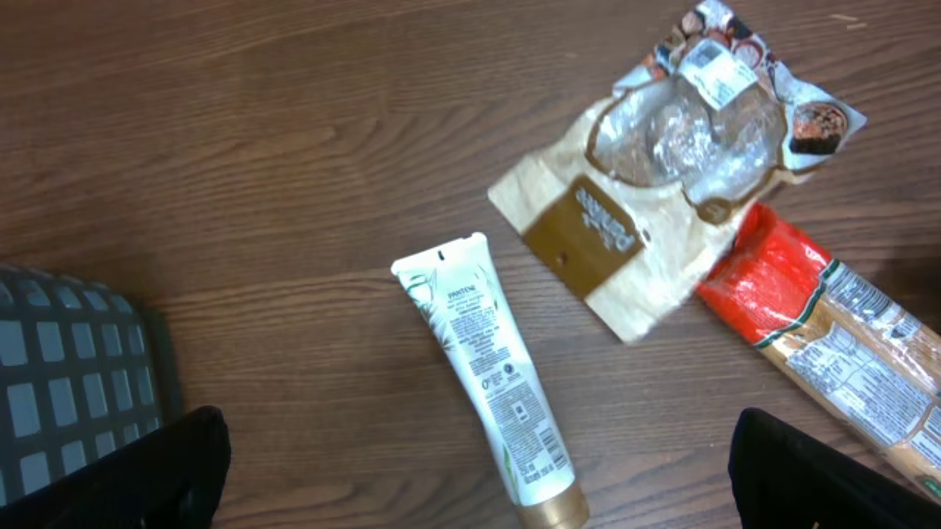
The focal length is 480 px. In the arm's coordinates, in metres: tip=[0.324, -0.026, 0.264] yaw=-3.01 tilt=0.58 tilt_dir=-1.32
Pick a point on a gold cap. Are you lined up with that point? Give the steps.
Gold cap: pixel (566, 501)
Where the gripper would land: (499, 355)
Gap right in the picture ≈ 0.045 m
Gap up in the picture ≈ -0.094 m
Picture right, in the arm's axes = (cos(yaw), sin(yaw)) = (cos(-3.01), sin(-3.01)) = (-0.991, -0.131)
Picture up, in the arm's axes = (-sin(yaw), cos(yaw)) = (0.131, -0.991)
Move = gap right × picture right + gap up × picture up = 0.045 × (-0.991, -0.131) + (-0.094) × (0.131, -0.991) = (-0.057, 0.087) m
Goal = tip + move = (0.324, -0.026) + (-0.057, 0.087) = (0.267, 0.061) m
Distance to move = √((-0.057)² + 0.087²) = 0.104 m
Lined up (within 0.02 m)? 0.104 ≥ 0.02, so no
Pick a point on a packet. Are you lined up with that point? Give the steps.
Packet: pixel (625, 203)
Where the gripper would land: (499, 355)
Gap right in the picture ≈ 0.091 m
Gap up in the picture ≈ 0.111 m
Picture right, in the arm's axes = (cos(yaw), sin(yaw)) = (cos(-3.01), sin(-3.01)) = (-0.991, -0.131)
Picture up, in the arm's axes = (-sin(yaw), cos(yaw)) = (0.131, -0.991)
Move = gap right × picture right + gap up × picture up = 0.091 × (-0.991, -0.131) + 0.111 × (0.131, -0.991) = (-0.076, -0.122) m
Goal = tip + move = (0.324, -0.026) + (-0.076, -0.122) = (0.248, -0.148) m
Distance to move = √((-0.076)² + (-0.122)²) = 0.144 m
Lined up (within 0.02 m)? 0.144 ≥ 0.02, so no
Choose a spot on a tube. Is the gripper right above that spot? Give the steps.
Tube: pixel (446, 274)
Where the gripper would land: (499, 355)
Gap right in the picture ≈ -0.039 m
Gap up in the picture ≈ 0.059 m
Picture right, in the arm's axes = (cos(yaw), sin(yaw)) = (cos(-3.01), sin(-3.01)) = (-0.991, -0.131)
Picture up, in the arm's axes = (-sin(yaw), cos(yaw)) = (0.131, -0.991)
Move = gap right × picture right + gap up × picture up = -0.039 × (-0.991, -0.131) + 0.059 × (0.131, -0.991) = (0.046, -0.053) m
Goal = tip + move = (0.324, -0.026) + (0.046, -0.053) = (0.370, -0.079) m
Distance to move = √(0.046² + (-0.053)²) = 0.070 m
Lined up (within 0.02 m)? 0.070 ≥ 0.02, so no
